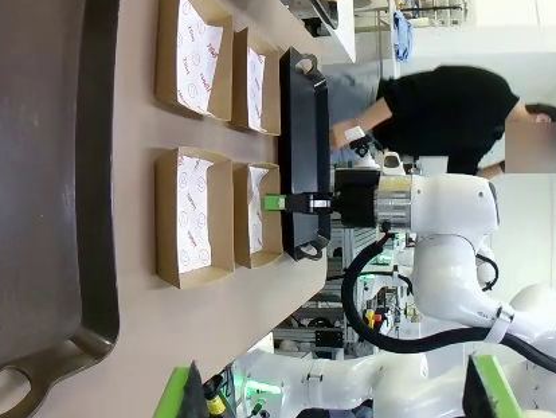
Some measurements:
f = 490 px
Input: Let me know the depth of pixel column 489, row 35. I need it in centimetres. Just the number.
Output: 420.1
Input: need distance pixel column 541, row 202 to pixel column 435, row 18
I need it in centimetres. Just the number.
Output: 213.2
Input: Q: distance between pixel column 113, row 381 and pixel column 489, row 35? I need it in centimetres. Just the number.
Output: 474.8
